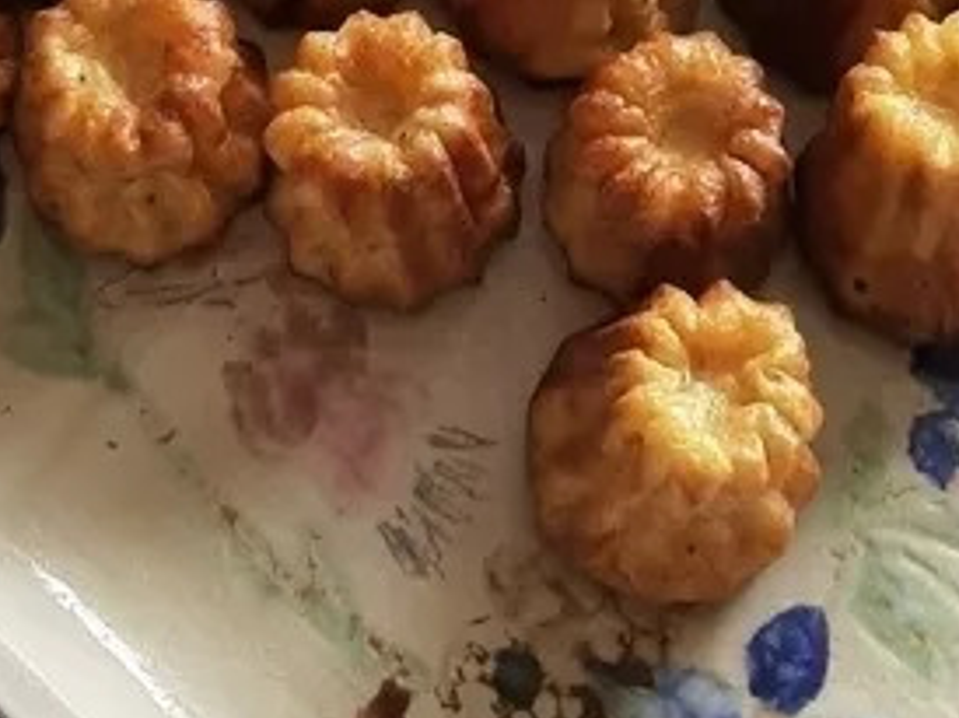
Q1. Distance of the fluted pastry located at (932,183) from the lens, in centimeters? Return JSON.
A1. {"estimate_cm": 51.5}

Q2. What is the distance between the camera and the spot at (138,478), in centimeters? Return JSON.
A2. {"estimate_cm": 52.4}

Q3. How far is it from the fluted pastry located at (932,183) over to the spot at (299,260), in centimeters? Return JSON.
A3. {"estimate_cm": 8.5}

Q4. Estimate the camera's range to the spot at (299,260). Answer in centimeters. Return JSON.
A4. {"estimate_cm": 52.9}

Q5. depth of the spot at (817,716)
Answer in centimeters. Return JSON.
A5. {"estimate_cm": 51.5}

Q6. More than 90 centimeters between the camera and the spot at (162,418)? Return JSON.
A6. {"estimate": false}

